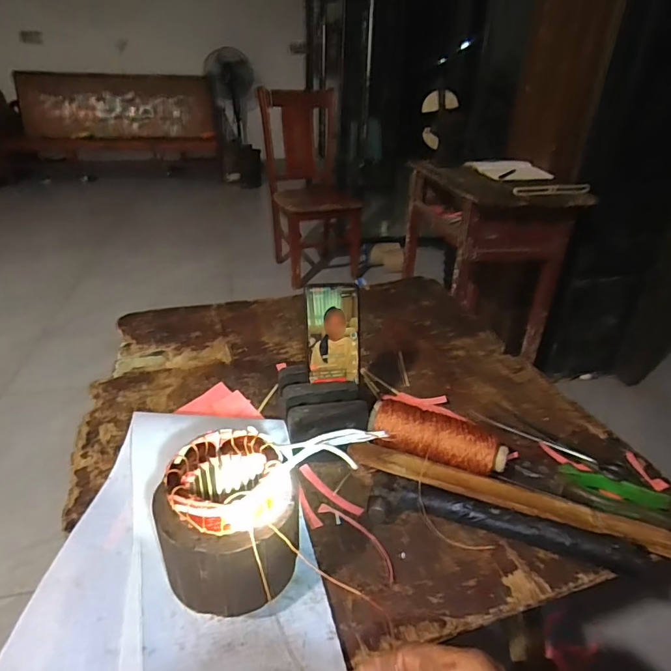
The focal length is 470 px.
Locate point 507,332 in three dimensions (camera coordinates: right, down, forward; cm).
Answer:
(67.2, -1.1, 182.5)

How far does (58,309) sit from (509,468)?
6.766ft

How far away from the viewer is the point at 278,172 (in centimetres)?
253.6

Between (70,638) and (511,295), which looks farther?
(511,295)

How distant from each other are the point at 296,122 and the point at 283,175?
0.925ft

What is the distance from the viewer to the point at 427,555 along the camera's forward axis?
0.509m

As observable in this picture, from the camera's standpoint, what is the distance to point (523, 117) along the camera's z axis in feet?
5.208

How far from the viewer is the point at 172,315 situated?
3.027ft

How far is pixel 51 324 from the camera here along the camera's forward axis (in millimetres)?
1944

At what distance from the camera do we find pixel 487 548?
51.7cm

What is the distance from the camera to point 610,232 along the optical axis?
4.939 feet

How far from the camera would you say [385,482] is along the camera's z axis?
1.813ft

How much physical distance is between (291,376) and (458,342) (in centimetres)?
36.8

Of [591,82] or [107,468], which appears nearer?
[107,468]

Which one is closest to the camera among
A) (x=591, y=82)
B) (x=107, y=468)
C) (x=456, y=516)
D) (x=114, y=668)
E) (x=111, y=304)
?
(x=114, y=668)

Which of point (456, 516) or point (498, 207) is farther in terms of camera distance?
point (498, 207)

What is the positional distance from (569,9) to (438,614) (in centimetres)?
168.7

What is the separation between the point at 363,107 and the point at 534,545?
2.469 meters

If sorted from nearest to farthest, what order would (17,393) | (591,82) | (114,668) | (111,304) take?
(114,668), (591,82), (17,393), (111,304)

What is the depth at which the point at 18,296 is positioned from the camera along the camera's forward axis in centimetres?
215.1

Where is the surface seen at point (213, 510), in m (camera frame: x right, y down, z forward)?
(-0.098, 0.140, 0.375)

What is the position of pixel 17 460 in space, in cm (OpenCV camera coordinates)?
(-92.5, 36.4, 136.1)

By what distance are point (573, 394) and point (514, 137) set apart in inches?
37.97
